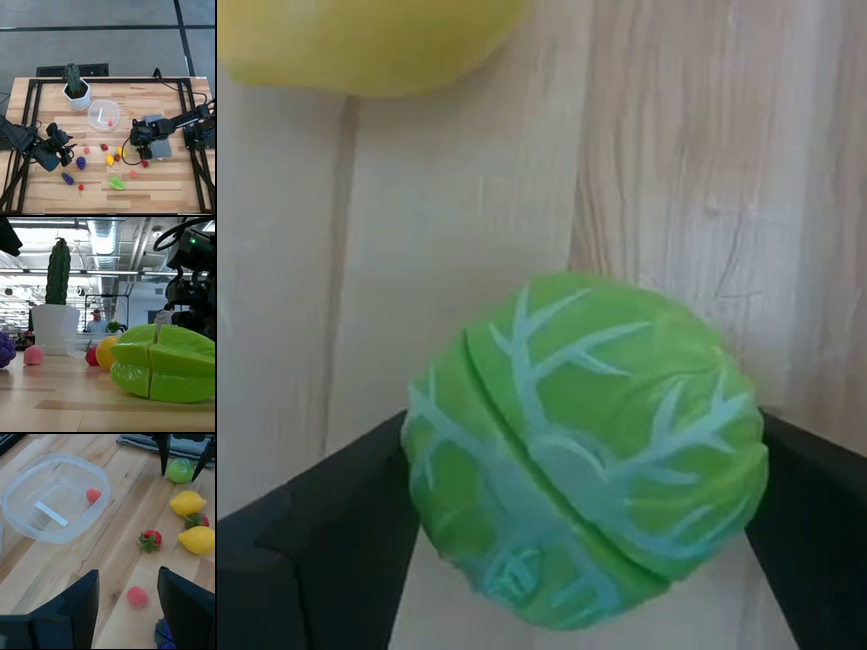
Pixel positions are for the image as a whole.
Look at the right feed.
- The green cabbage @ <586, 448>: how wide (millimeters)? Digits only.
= 49
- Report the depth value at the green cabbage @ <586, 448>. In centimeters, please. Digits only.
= 7.5
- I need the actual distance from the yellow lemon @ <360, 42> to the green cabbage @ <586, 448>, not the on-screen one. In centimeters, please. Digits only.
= 6.8
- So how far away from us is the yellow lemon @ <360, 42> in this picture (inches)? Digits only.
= 3.5
